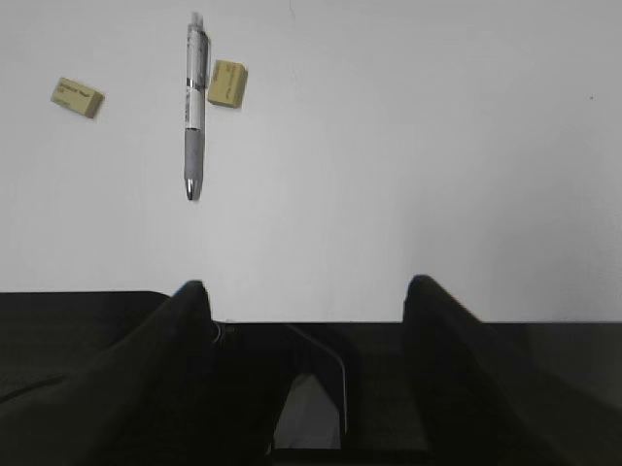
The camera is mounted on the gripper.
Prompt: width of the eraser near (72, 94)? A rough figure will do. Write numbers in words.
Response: two centimetres

